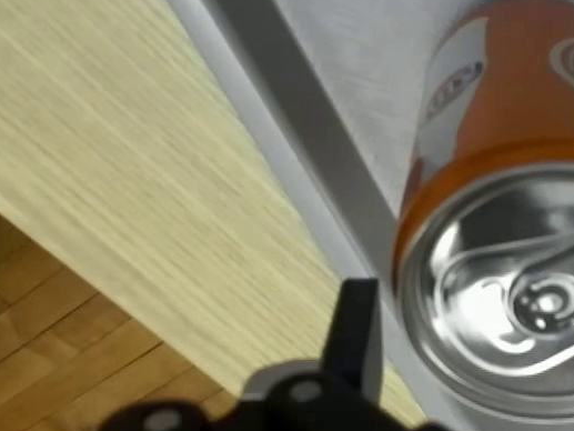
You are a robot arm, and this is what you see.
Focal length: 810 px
What depth would a depth sensor at the camera report for the can at column 551, row 291? [cm]
Answer:
13.2
What depth would a depth sensor at the camera report for the spot at pixel column 503, row 83? [cm]
Answer:
15.2
What depth would a depth sensor at the camera report for the spot at pixel column 14, row 147? [cm]
Answer:
26.9
What depth would a depth sensor at the camera report for the spot at pixel column 569, row 292? [cm]
Answer:
13.2
What depth would a depth sensor at the camera report for the spot at pixel column 473, row 388? [cm]
Answer:
14.6
What depth would a depth sensor at the camera report for the spot at pixel column 212, row 161? [cm]
Answer:
25.7
Give an estimate of the distance between the can at column 551, row 291 and the spot at pixel column 14, row 147. [cm]
Answer:
18.9
